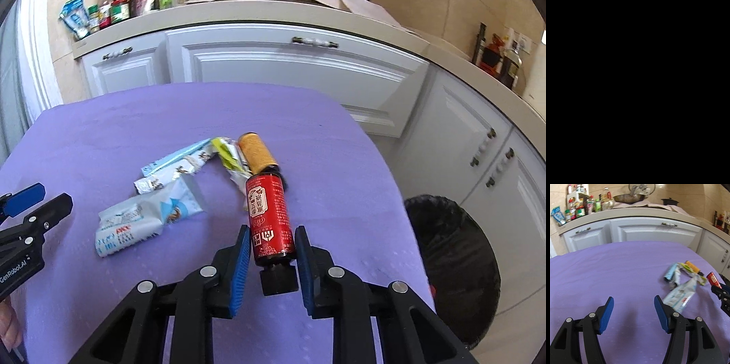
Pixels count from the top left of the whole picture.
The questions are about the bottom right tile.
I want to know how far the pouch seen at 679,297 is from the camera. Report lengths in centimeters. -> about 14.3 cm
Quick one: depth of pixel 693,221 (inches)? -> about 20.6 in
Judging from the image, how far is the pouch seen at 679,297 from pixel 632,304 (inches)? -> about 3.6 in
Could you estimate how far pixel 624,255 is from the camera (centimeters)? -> about 27.8 cm
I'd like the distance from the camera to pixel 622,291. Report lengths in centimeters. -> about 17.4 cm
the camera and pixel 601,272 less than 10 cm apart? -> no
